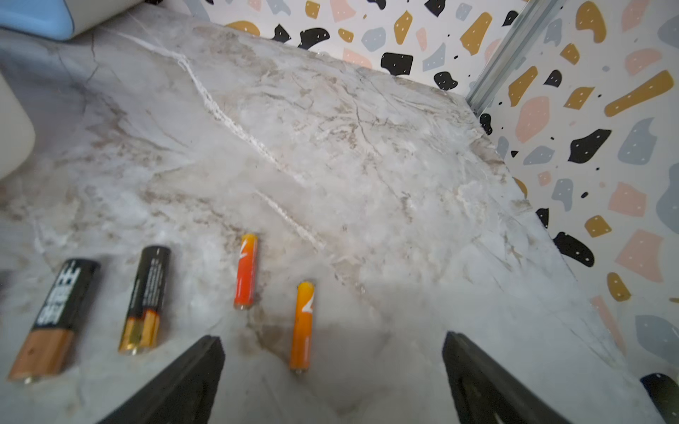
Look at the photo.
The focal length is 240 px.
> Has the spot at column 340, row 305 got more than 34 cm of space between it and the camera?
no
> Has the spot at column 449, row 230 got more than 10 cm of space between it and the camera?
yes
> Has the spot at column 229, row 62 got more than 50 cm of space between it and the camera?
no
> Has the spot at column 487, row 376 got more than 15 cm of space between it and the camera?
no
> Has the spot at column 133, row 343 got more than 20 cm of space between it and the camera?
no
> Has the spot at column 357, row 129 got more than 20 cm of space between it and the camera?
yes
